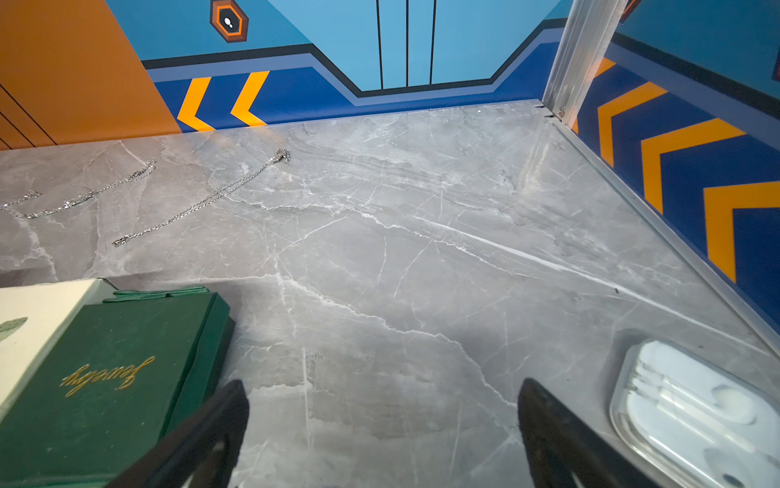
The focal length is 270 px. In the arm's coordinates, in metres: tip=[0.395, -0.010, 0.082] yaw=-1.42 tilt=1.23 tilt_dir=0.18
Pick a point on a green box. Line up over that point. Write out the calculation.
Green box: at (106, 380)
Going straight down, the gripper lands at: (391, 438)
Gap right in the image ≈ -0.145 m
Gap up in the image ≈ 0.017 m
Image right, in the arm's axes = (cos(yaw), sin(yaw)) = (cos(-1.42), sin(-1.42)) = (0.150, -0.989)
Image up, in the arm's axes = (-sin(yaw), cos(yaw)) = (0.989, 0.150)
Move = gap right × image right + gap up × image up = -0.145 × (0.150, -0.989) + 0.017 × (0.989, 0.150) = (-0.005, 0.146) m
Goal = tip + move = (0.395, -0.010) + (-0.005, 0.146) = (0.390, 0.136) m
Distance to move = √((-0.005)² + 0.146²) = 0.146 m
Lined up already (within 0.02 m)? 0.146 ≥ 0.02, so no
